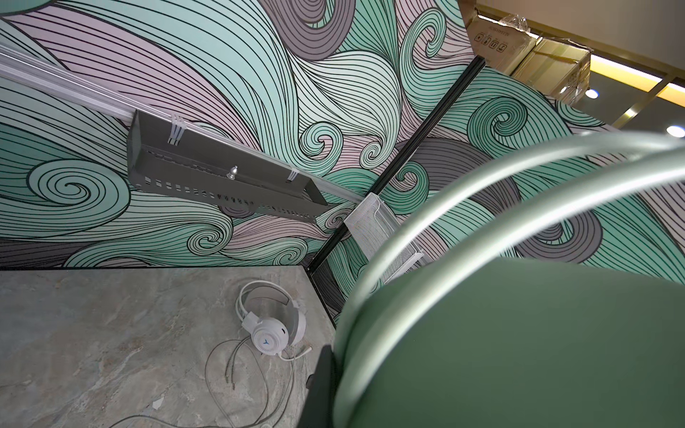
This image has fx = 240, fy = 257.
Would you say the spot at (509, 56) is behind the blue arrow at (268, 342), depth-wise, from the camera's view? yes
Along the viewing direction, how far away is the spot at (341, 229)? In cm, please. about 101.5 cm
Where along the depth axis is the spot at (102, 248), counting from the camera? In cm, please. about 56.0 cm
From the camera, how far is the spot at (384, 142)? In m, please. about 0.809 m
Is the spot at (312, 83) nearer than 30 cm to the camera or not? no
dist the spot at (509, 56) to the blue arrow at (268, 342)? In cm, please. about 225.5 cm
